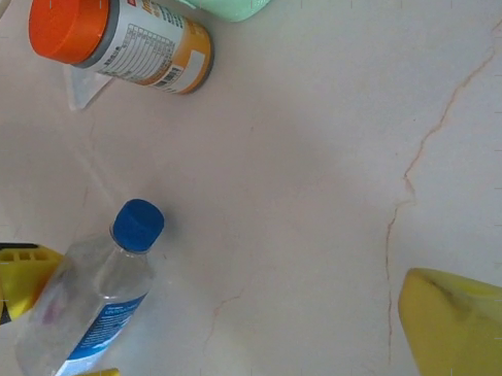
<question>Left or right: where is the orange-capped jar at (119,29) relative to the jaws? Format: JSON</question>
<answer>{"estimate": "left"}</answer>
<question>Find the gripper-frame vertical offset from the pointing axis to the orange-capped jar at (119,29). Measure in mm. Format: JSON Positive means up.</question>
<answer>{"up_mm": 29}</answer>
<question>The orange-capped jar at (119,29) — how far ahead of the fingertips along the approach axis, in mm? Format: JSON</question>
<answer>{"estimate_mm": 152}</answer>
